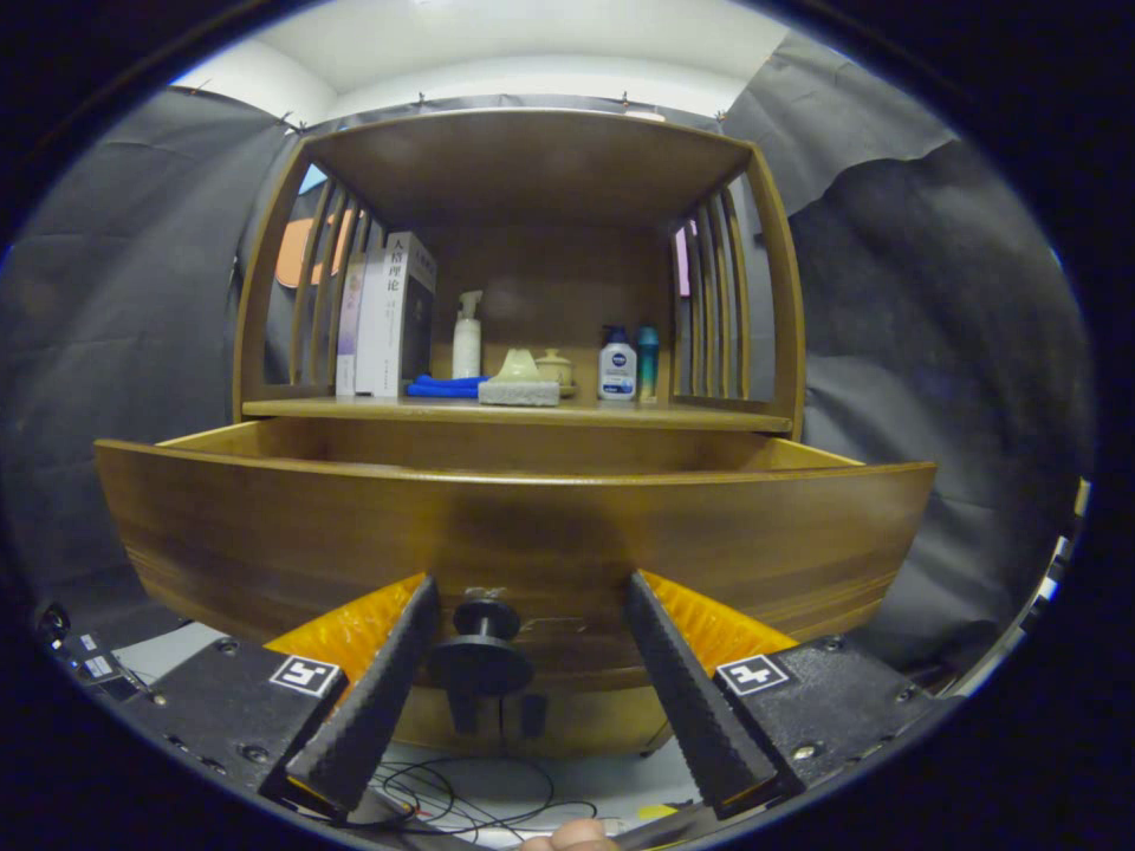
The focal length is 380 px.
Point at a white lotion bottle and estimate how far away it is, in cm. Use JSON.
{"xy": [465, 332], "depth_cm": 57.6}
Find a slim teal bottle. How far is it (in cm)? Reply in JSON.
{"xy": [649, 332], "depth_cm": 60.3}
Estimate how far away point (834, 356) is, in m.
0.711
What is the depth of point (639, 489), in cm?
14.2
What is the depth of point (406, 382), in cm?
50.6
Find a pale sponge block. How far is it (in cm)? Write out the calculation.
Location: (533, 394)
Opposite edges: (479, 392), (558, 394)
Size in pixels = sqrt((558 - 479)^2 + (394 - 392)^2) = 79 px
Actual size: about 6.9 cm
Depth = focal length * actual size / size in pixels = 380 * 6.9 / 79 = 33.2 cm
